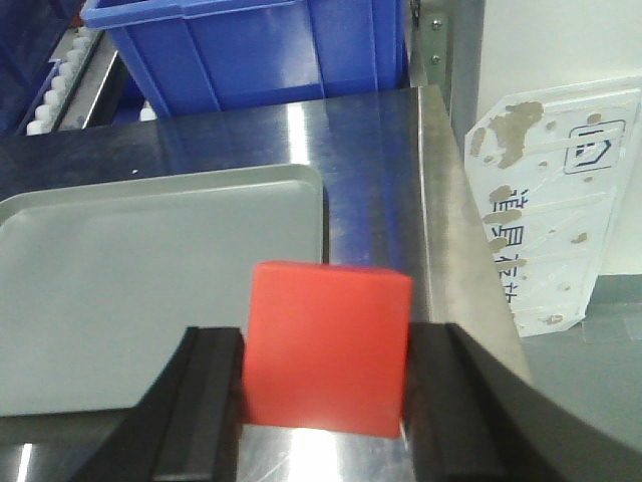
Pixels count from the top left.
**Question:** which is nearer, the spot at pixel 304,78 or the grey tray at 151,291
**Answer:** the grey tray at 151,291

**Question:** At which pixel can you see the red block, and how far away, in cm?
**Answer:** 326,345, 10.0 cm

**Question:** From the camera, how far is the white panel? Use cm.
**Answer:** approximately 95.0 cm

